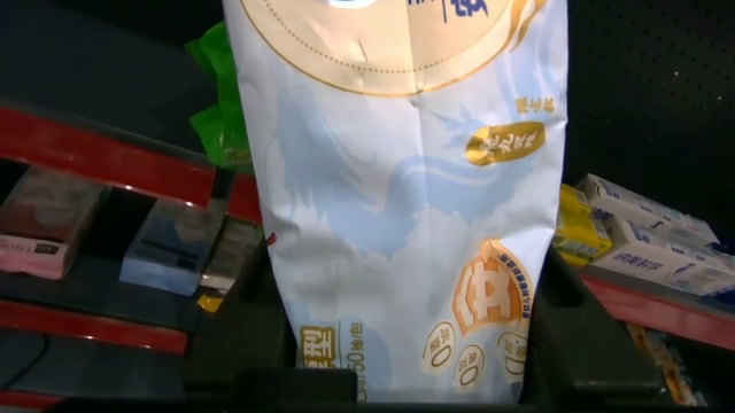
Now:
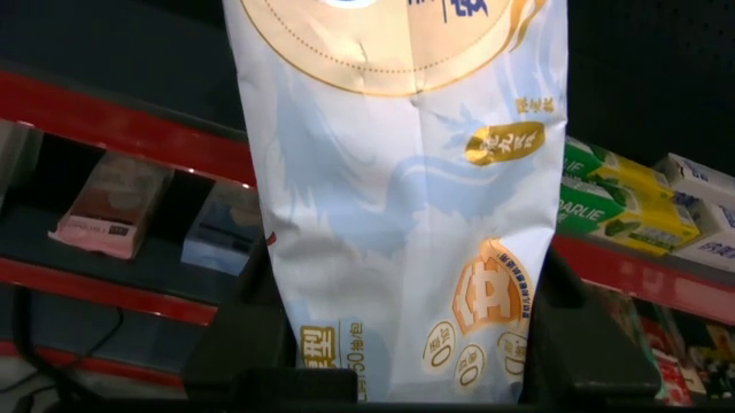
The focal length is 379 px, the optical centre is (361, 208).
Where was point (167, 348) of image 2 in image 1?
[101, 374]
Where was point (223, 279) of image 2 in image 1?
[168, 298]
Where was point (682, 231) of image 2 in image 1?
[598, 243]
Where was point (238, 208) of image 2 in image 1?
[183, 223]
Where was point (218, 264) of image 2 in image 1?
[162, 282]
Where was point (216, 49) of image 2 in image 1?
[160, 65]
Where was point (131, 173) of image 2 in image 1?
[63, 187]
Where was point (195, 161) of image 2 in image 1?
[135, 178]
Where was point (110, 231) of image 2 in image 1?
[37, 249]
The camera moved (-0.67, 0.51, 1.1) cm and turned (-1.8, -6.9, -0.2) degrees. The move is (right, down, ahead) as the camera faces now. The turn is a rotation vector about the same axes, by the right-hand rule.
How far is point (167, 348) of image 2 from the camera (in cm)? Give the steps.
Match in image 1: (101, 374)
Lens distortion: small
With the camera's turn undone = (101, 374) rotated by (1.8, 6.9, 0.2) degrees = (165, 348)
Shift in x = 165 − 167 = -2 px, too small to triangulate
Depth ≈ 92.8 cm
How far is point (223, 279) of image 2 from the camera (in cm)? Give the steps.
Match in image 1: (168, 298)
Lens distortion: small
With the camera's turn undone = (168, 298) rotated by (1.8, 6.9, 0.2) degrees = (223, 281)
Shift in y = 281 − 279 = 2 px, too small to triangulate
Depth ≈ 66.5 cm
